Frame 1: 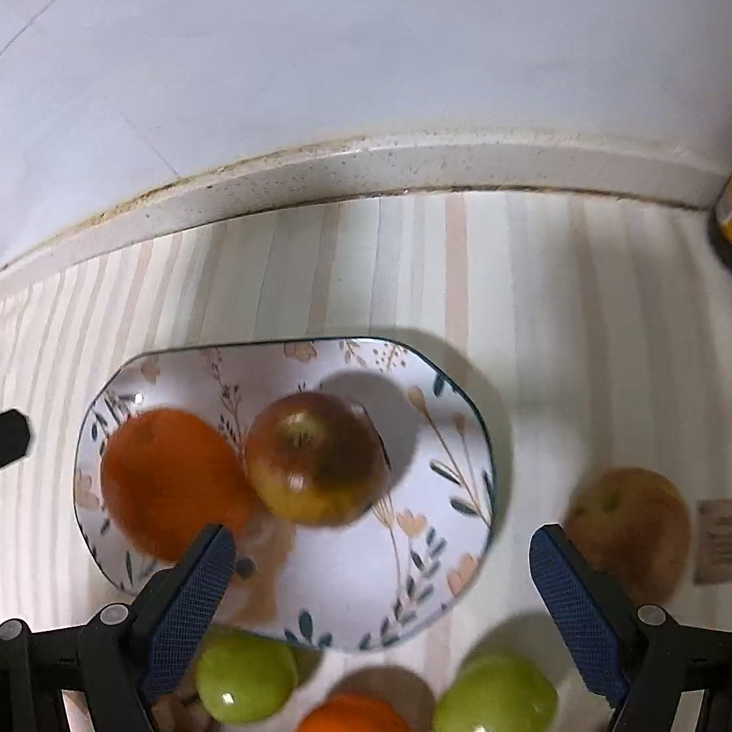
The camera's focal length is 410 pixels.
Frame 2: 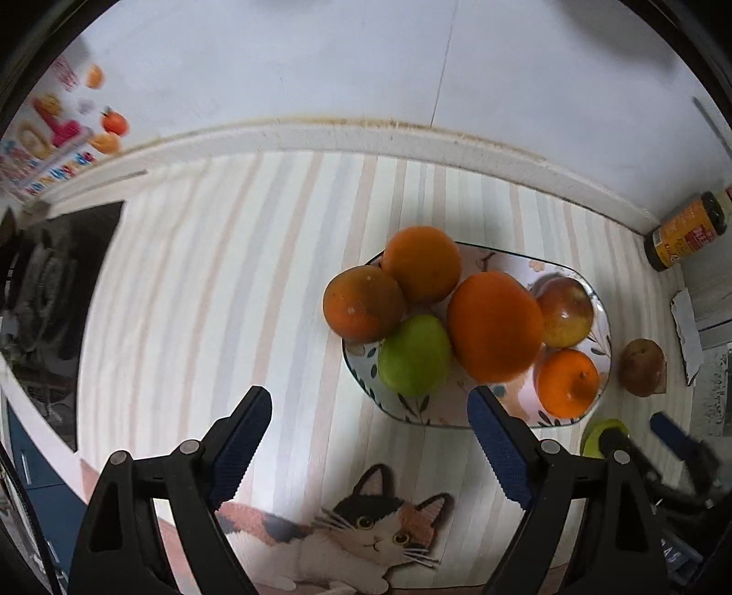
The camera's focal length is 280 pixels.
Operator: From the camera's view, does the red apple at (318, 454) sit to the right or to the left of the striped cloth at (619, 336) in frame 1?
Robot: left
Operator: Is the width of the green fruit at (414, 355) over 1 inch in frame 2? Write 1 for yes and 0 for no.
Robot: 1
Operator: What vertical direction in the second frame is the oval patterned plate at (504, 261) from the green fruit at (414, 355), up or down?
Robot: up
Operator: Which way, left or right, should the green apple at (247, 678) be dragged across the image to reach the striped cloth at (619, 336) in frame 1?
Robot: right
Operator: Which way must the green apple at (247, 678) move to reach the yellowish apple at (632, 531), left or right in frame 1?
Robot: right
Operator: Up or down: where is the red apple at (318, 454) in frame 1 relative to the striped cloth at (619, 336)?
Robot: down
